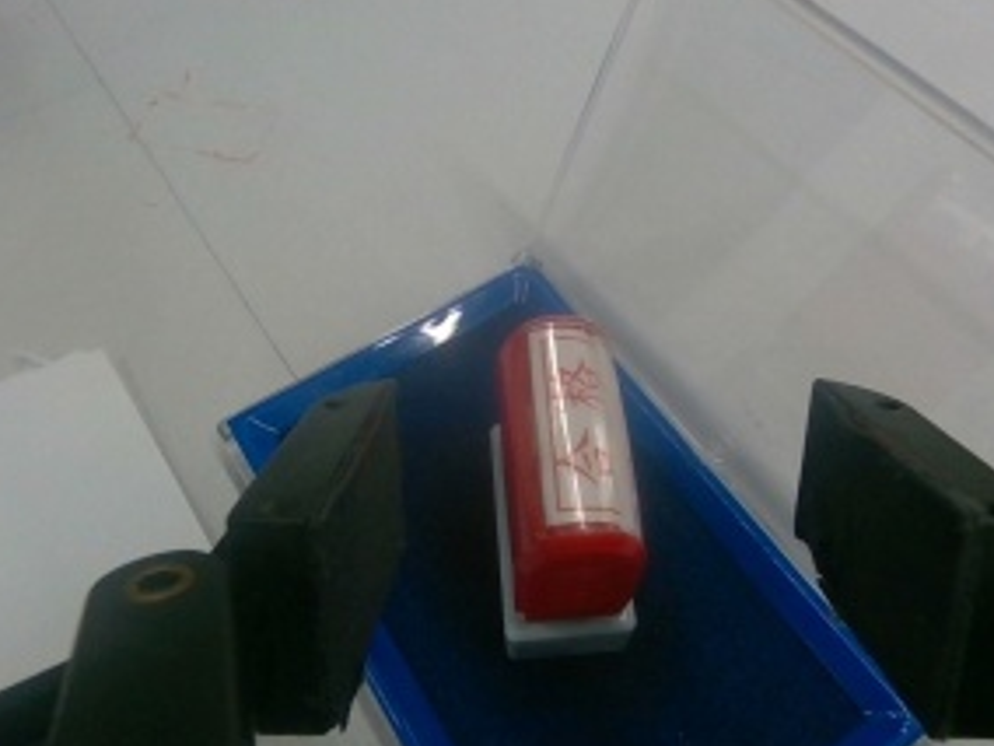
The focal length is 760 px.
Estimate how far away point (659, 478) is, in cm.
16.3
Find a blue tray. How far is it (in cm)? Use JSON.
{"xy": [743, 719], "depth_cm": 14.0}
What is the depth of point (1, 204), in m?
0.22
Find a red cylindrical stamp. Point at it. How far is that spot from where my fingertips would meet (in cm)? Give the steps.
Where the fingertips would meet: at (594, 439), depth ≈ 11.2 cm
Red cylindrical stamp: at (579, 555), depth ≈ 10.8 cm
Forward = object depth - fingertip depth = 10.8 - 11.2 = -0.4 cm
Right of the fingertips ≈ -0.2 cm
Down from the fingertips ≈ 1.6 cm
Straight-line distance = sqrt(forward^2 + right^2 + down^2) = sqrt((-0.4)^2 + (-0.2)^2 + 1.6^2) = 1.7 cm
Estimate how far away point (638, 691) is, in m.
0.14
